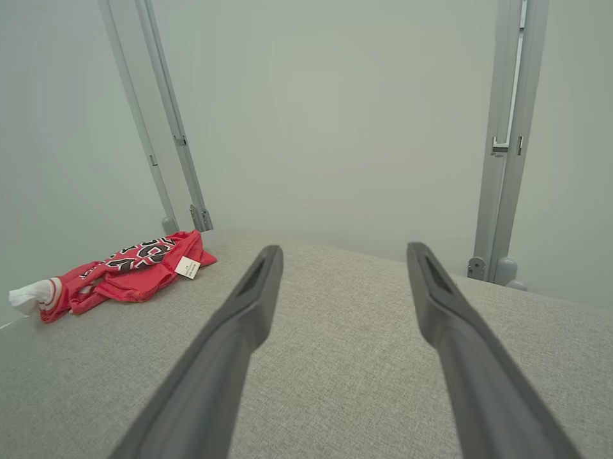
<question>Can you tell how far pixel [611, 190] is from the camera? Roughly is fine. Answer in a sentence.</question>
<answer>I'd estimate 20 in.</answer>
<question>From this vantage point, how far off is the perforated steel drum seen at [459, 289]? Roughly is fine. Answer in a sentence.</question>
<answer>I can't spot any perforated steel drum.</answer>
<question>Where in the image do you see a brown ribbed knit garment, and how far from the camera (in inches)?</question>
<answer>I can't find the brown ribbed knit garment in this picture.</answer>
<question>Can the camera see the scale right now?</question>
<answer>no</answer>
<question>How far would I have to move to get from pixel [536, 119] to the garment seen at [129, 271] in a straight line? Roughly is fine. Tell me briefly.</question>
<answer>Around 29 in, point to point.</answer>
<question>Quick one: depth of pixel [303, 25]? Roughly is fine. Tell me briefly.</question>
<answer>28 in or so.</answer>
